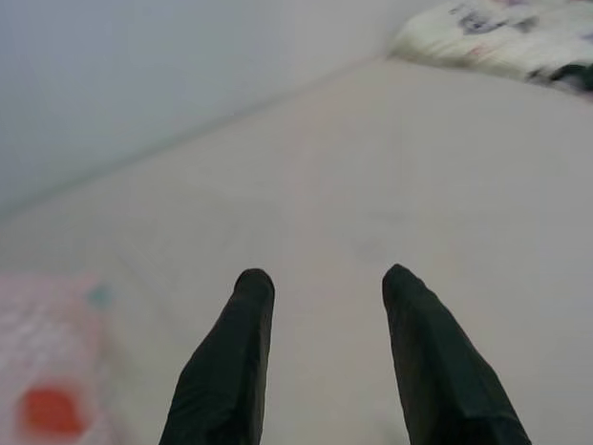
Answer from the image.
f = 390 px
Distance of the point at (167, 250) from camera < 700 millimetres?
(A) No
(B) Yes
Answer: (B) Yes
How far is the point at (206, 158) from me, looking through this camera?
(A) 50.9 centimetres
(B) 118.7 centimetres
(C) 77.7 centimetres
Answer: (C) 77.7 centimetres
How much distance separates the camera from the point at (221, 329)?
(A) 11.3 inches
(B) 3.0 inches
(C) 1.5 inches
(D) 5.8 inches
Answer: (B) 3.0 inches
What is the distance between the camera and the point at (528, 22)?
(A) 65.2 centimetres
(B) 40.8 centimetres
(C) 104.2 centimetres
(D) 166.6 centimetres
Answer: (C) 104.2 centimetres
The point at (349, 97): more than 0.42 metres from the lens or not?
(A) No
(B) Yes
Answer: (B) Yes
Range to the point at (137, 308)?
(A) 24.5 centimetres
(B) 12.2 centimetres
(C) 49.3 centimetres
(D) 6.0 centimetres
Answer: (C) 49.3 centimetres
